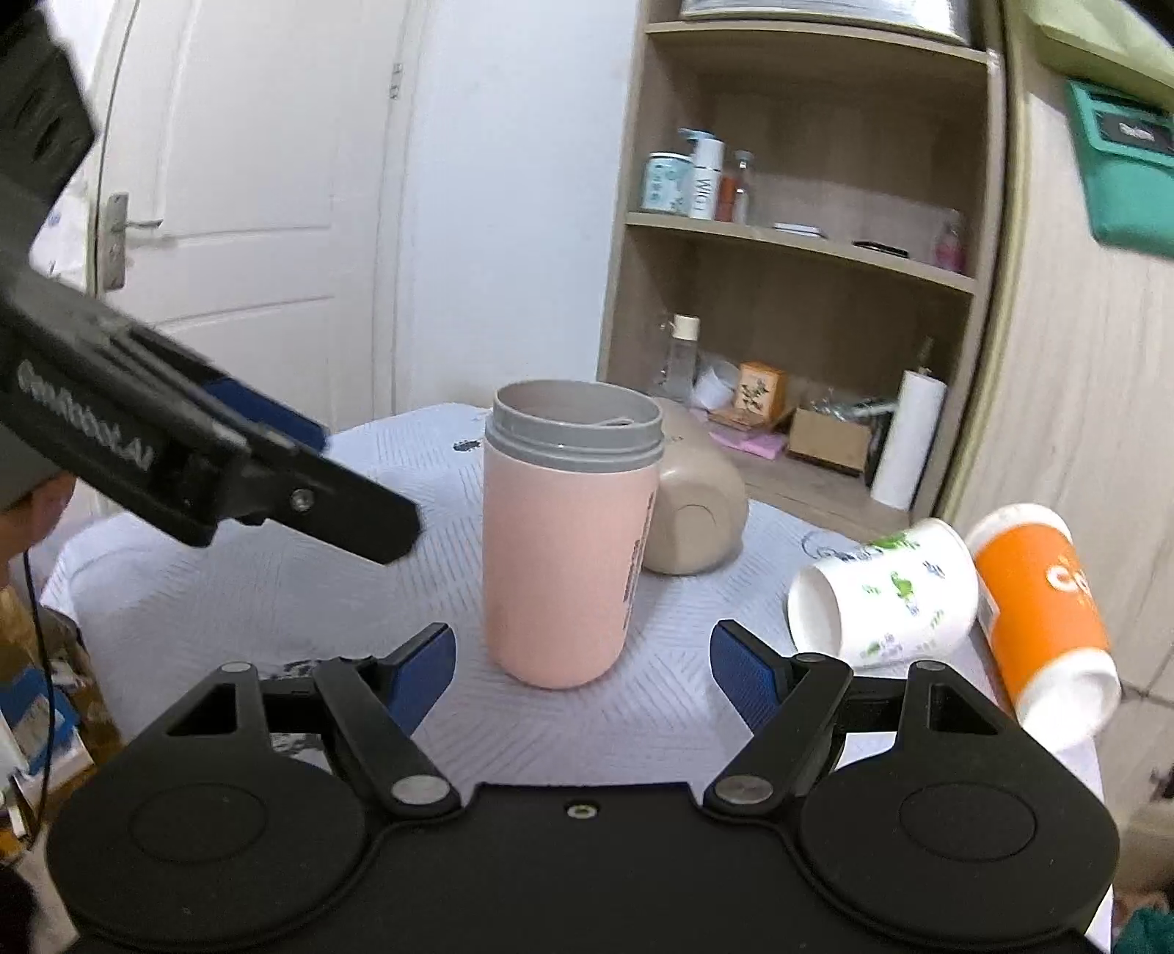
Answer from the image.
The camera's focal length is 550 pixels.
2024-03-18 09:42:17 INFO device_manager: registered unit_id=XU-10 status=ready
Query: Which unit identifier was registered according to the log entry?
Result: XU-10
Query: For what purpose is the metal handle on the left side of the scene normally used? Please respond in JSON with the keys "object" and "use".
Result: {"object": "door handle", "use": "opening and closing a door"}
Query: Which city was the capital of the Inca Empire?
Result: Cusco
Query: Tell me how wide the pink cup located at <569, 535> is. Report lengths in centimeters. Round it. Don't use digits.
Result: Six centimetres.
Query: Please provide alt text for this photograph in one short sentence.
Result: A black gripper faces several containers on a cloth-covered table.
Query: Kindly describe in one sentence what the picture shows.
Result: The picture shows an indoor scene in which a pink container with a grey rim stands on a table in front of a black gripper, with two cups lying on their sides to the right and a wooden shelving unit and a white door behind.
